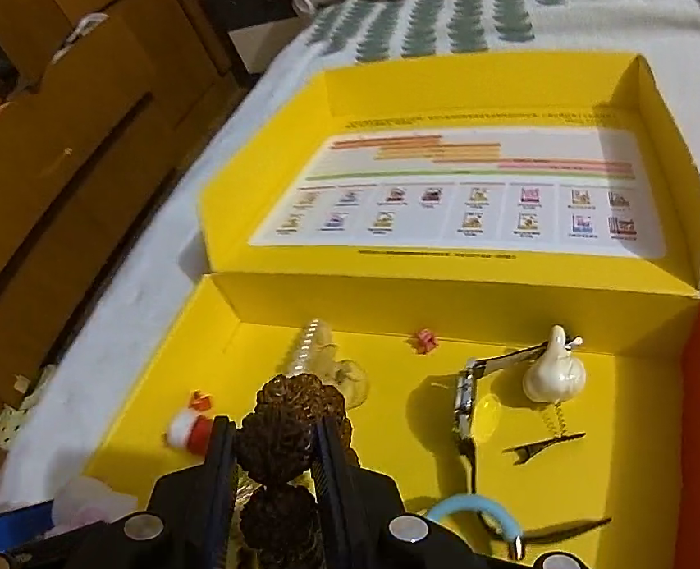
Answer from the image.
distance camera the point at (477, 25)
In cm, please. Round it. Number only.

57

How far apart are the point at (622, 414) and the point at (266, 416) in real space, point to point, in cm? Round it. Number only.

22

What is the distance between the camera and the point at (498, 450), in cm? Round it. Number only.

26

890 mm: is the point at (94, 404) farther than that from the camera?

no

